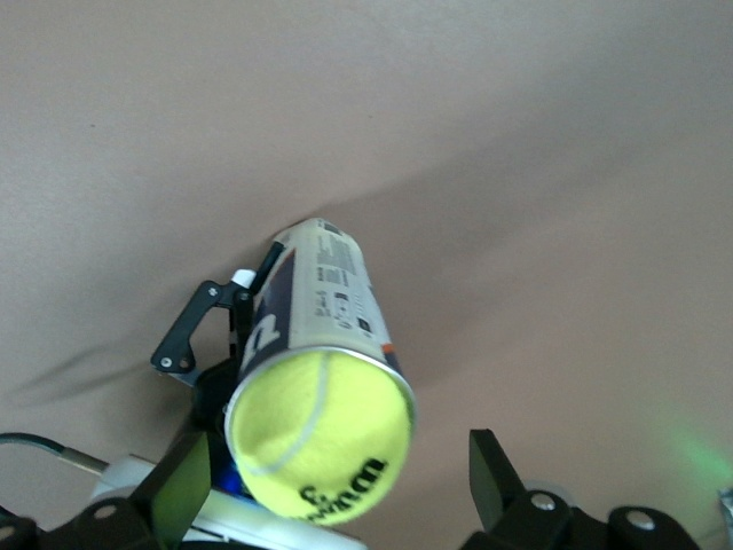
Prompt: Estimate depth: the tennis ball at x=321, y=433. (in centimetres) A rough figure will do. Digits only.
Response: 15

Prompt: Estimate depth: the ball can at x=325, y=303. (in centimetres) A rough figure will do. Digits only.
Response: 19

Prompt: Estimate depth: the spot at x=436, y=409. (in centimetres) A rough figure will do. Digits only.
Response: 44

